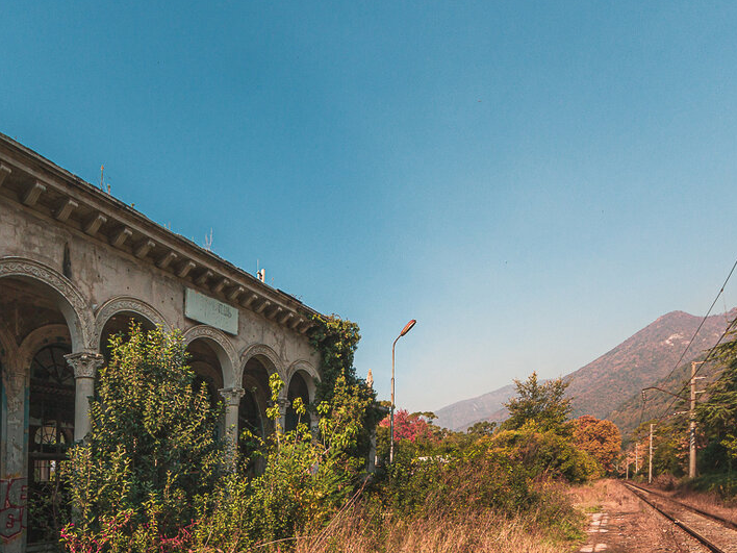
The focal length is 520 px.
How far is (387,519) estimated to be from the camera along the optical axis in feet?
32.3

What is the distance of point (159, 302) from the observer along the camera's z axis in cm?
1022

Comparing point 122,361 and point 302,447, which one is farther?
point 302,447

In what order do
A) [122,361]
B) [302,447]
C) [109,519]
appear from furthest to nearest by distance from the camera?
1. [302,447]
2. [122,361]
3. [109,519]

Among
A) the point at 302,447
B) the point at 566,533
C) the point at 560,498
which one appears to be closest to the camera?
the point at 302,447

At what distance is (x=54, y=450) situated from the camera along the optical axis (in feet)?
32.9

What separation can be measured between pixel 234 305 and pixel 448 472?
21.6ft

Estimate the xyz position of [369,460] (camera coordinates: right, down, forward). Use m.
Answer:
(-0.10, 5.94, 16.46)

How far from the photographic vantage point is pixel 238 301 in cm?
1293

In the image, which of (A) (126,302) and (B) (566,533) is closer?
(A) (126,302)

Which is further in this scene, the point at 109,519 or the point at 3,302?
the point at 3,302

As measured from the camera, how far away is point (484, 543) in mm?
8894

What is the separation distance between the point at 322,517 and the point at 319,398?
8958 mm

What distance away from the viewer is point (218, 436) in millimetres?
13085

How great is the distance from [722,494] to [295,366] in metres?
19.9

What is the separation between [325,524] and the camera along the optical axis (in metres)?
7.58

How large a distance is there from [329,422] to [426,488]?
4892 millimetres

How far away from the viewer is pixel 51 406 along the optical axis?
33.6 ft

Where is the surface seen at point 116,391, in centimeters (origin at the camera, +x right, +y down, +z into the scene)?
(-339, 154, 646)

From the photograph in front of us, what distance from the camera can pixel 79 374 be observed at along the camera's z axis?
8.02 metres

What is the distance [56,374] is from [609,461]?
73249mm

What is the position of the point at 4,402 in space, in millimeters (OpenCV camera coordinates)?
(-7129, 2467, 9160)

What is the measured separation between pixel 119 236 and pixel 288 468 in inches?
203
